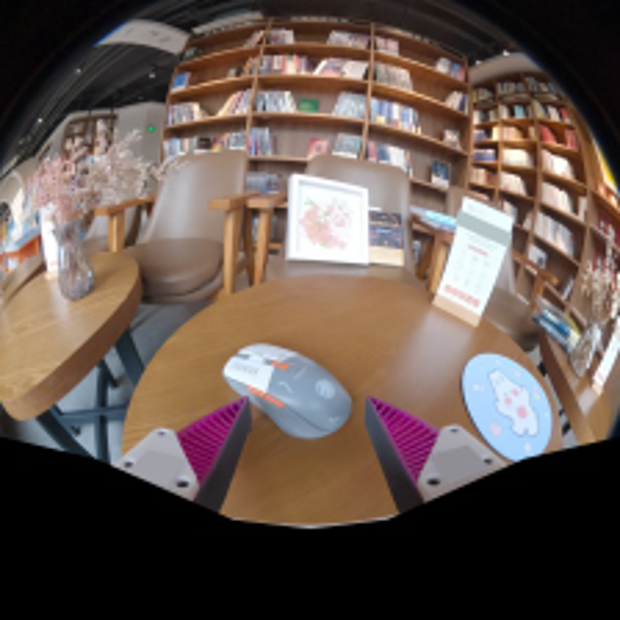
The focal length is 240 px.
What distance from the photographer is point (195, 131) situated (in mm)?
1525

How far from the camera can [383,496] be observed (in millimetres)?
142

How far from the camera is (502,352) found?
12.34 inches

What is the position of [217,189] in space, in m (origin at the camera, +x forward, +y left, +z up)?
(0.885, 0.394, 0.507)

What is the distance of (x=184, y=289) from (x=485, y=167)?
12.519ft

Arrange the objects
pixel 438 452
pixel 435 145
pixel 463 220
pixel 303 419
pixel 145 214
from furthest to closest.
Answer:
pixel 435 145, pixel 145 214, pixel 463 220, pixel 303 419, pixel 438 452

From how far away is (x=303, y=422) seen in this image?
0.615 ft

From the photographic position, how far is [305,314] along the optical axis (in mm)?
353

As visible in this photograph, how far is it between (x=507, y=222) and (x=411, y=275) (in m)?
0.51

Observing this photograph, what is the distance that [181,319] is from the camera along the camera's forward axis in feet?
3.79

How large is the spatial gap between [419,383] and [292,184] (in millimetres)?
688

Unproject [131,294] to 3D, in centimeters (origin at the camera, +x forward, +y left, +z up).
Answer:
(34.0, 31.5, 2.5)

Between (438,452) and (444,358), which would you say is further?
(444,358)

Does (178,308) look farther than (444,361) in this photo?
Yes

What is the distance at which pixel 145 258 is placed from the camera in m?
0.69

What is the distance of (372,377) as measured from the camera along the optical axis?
0.26m

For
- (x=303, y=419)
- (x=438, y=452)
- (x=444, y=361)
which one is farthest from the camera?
(x=444, y=361)

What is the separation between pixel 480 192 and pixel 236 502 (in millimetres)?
4103

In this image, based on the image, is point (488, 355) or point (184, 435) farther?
point (488, 355)

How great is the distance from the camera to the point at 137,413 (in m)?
0.17

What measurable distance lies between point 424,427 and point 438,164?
210.4 centimetres

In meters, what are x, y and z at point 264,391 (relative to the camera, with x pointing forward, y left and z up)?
(0.195, 0.039, -0.070)

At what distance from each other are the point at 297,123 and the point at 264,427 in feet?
6.92
